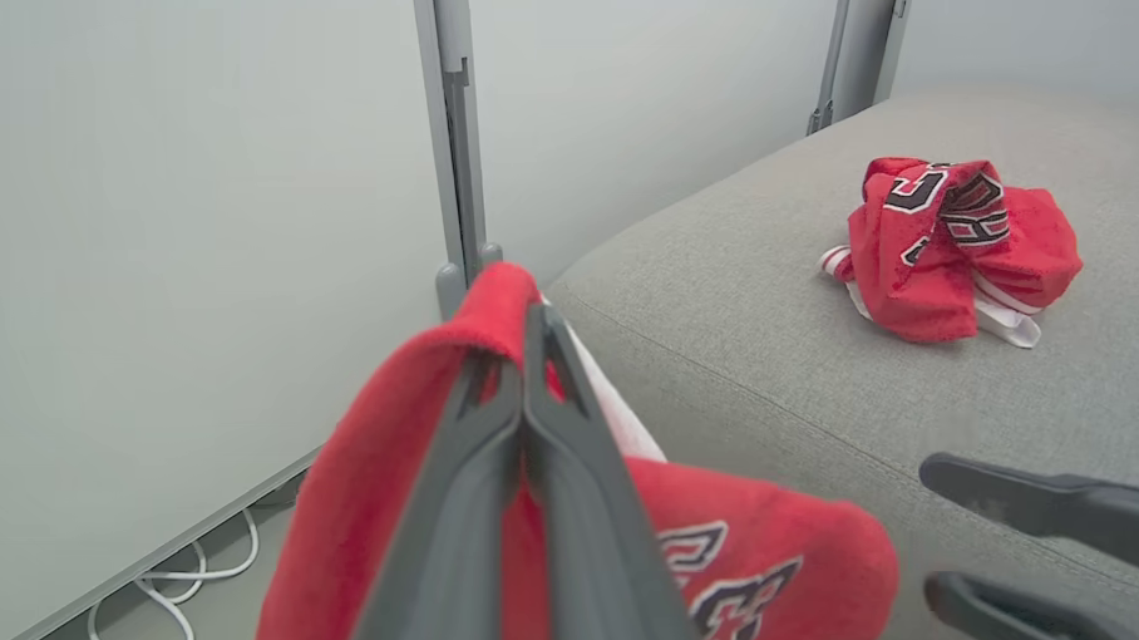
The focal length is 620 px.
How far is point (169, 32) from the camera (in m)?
0.518
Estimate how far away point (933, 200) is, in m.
0.416
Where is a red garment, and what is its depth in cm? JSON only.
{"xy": [957, 235], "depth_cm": 44.3}
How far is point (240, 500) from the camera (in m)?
0.730
